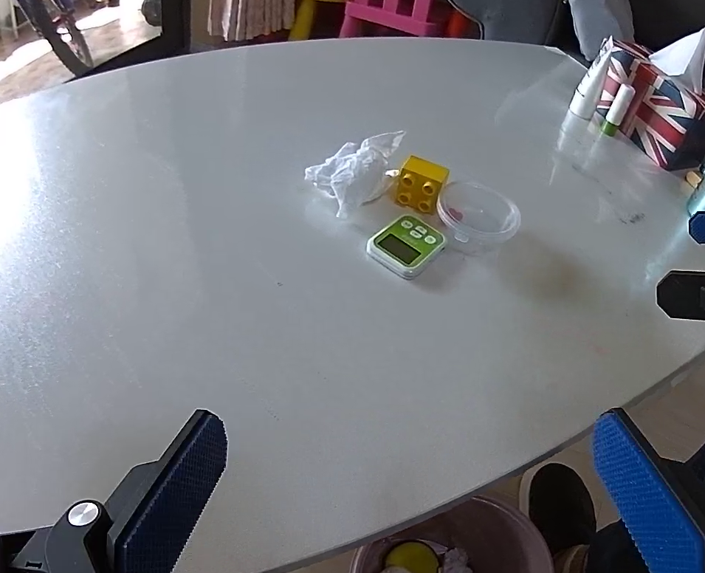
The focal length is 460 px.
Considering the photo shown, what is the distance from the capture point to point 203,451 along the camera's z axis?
4.01 inches

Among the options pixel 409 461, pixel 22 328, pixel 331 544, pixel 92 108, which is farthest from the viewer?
pixel 92 108

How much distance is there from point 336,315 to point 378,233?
2.70 inches

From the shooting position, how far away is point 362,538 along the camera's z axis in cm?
18.9

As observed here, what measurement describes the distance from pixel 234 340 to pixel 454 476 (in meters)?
0.139

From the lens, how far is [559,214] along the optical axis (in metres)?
0.350

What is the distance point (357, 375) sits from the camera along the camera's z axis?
0.242m

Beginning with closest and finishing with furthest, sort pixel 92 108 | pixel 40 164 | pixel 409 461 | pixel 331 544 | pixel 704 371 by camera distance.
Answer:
1. pixel 331 544
2. pixel 409 461
3. pixel 40 164
4. pixel 92 108
5. pixel 704 371

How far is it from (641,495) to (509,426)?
0.521 feet

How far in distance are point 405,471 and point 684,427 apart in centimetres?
84.1

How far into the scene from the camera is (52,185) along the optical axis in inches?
12.61

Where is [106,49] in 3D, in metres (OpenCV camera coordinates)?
(-1.049, -0.965, 1.494)

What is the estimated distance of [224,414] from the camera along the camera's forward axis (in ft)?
0.727

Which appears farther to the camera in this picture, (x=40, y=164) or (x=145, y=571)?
(x=40, y=164)

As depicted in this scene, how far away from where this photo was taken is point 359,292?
0.278 meters

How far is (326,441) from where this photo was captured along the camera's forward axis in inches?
8.57

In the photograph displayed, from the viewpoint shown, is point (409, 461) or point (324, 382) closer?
point (409, 461)

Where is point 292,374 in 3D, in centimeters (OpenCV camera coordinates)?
(-3.3, 4.7, 24.0)

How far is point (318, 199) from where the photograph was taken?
0.329 meters

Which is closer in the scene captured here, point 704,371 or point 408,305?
point 408,305

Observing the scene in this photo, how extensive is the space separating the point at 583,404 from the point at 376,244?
0.166 metres

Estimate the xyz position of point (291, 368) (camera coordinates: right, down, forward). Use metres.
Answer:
(-0.033, 0.044, 0.242)

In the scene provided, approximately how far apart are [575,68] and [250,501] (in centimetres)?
72.8
